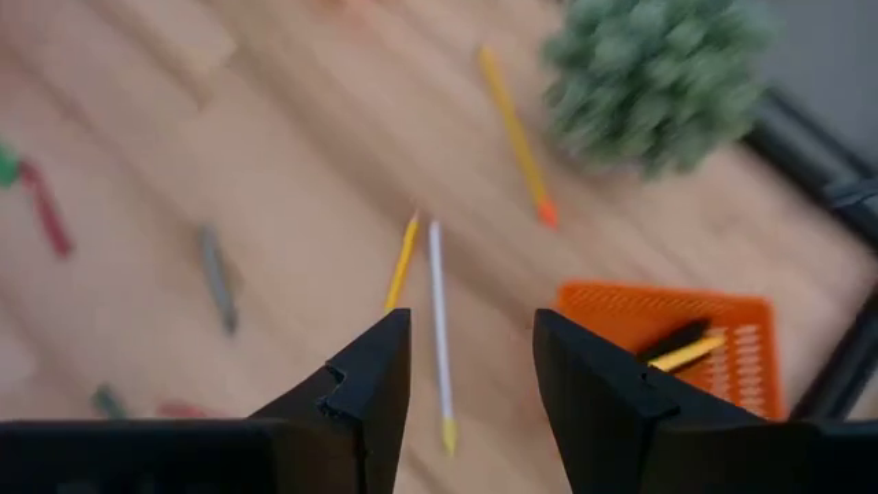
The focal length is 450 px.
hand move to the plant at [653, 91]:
right 12cm, then up 5cm, then forward 19cm
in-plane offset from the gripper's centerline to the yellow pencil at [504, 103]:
right 5cm, then up 4cm
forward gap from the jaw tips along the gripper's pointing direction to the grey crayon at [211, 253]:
22cm
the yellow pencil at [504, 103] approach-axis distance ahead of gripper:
31cm
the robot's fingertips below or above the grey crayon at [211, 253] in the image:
below
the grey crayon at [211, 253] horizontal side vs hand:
left
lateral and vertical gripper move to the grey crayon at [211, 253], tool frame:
left 18cm, then down 7cm
